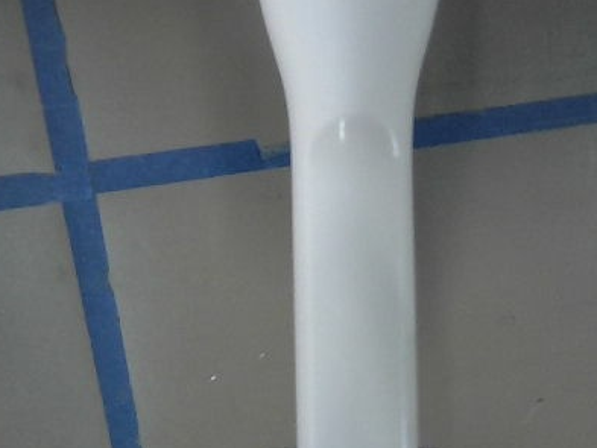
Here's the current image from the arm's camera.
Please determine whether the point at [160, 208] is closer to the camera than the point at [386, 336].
No.
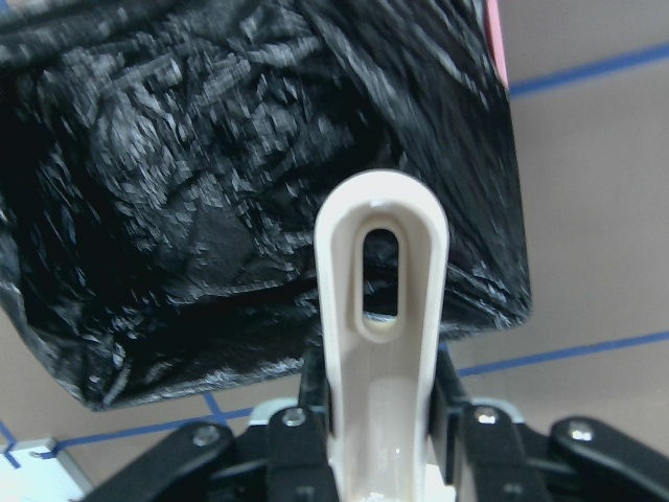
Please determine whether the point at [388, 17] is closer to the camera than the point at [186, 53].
Yes.
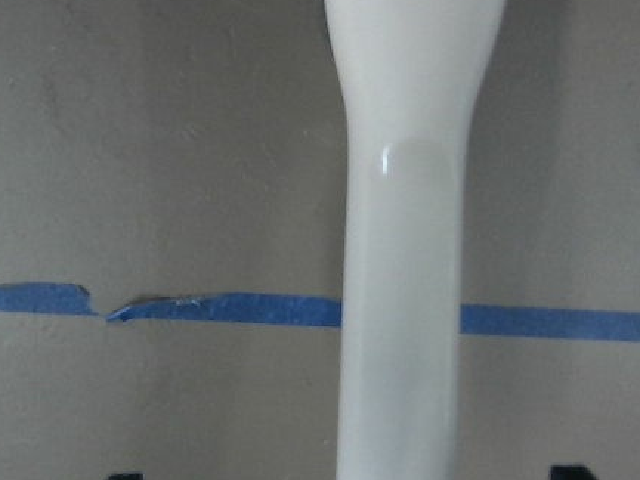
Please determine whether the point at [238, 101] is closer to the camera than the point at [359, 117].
No.
